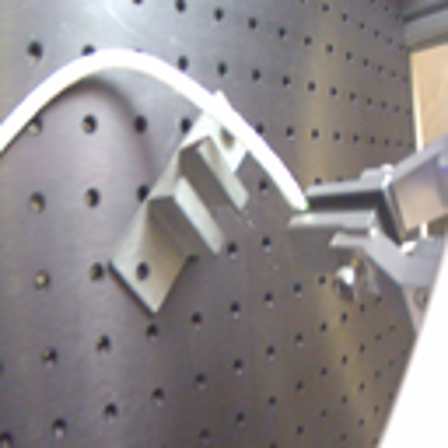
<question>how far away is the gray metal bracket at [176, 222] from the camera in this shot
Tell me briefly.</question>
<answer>The depth is 16.1 centimeters.</answer>
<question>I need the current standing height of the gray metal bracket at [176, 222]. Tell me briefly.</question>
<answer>It stands 2.9 centimeters high.</answer>
